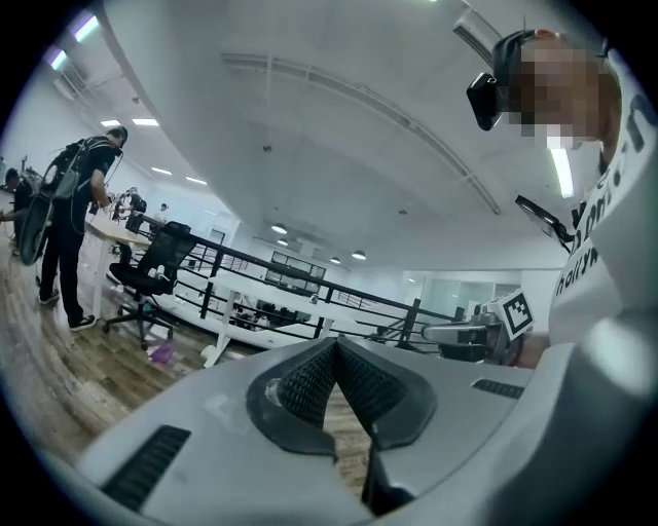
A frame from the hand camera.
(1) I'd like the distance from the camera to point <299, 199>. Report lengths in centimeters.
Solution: Roughly 477 centimeters from the viewpoint.
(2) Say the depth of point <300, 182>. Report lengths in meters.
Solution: Roughly 3.94 meters.
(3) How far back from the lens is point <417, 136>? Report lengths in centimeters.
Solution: 179 centimeters, roughly.
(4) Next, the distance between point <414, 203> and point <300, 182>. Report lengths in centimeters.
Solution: Straight line: 304 centimeters.
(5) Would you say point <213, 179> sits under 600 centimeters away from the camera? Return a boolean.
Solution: true
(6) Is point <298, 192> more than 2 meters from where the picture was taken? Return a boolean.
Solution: true
